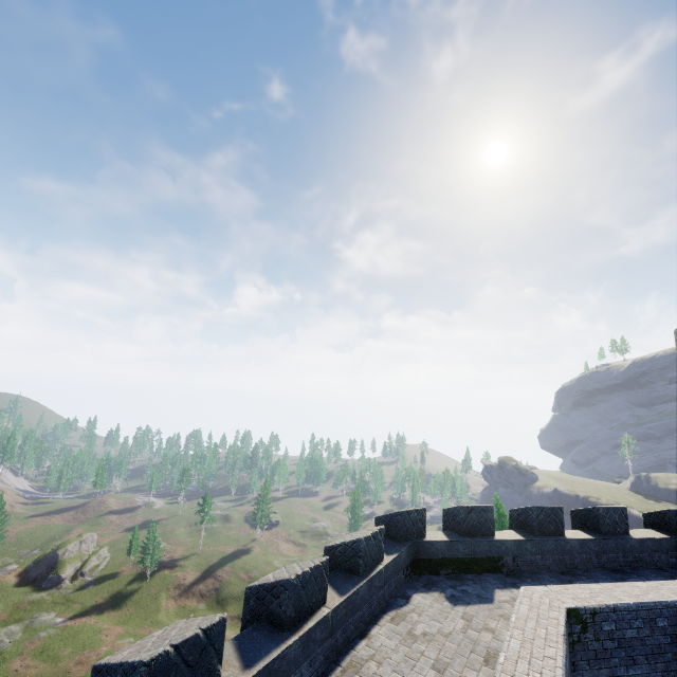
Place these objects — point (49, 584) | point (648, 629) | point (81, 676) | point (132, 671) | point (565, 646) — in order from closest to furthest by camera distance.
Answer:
1. point (132, 671)
2. point (565, 646)
3. point (648, 629)
4. point (81, 676)
5. point (49, 584)

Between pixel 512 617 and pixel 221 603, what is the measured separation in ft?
235

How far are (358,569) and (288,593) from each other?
2.88 meters

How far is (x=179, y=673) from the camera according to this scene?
4.67 meters

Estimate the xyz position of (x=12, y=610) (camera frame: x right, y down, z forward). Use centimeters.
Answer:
(-4965, 4144, 5150)

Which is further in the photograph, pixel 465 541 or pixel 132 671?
pixel 465 541

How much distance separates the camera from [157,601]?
5819 cm

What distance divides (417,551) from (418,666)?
14.0ft

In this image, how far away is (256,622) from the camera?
6668 millimetres

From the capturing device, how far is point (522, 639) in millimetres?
6676

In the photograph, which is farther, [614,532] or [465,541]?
[614,532]

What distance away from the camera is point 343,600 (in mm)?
7633

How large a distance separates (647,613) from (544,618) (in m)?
3.26

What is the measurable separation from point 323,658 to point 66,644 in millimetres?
62667

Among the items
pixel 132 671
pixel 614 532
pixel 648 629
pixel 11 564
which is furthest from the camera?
pixel 11 564

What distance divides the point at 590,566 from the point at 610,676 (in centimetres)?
559

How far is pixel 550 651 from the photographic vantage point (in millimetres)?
6391

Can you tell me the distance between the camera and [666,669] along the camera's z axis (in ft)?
26.7

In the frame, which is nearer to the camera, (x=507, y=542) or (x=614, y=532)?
(x=507, y=542)

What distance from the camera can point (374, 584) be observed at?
8906 mm

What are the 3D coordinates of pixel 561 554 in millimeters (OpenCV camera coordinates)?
(8130, 7898, 12359)

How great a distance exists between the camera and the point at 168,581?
62.8m

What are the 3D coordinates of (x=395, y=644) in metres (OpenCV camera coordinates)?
(1.31, 7.08, 7.83)
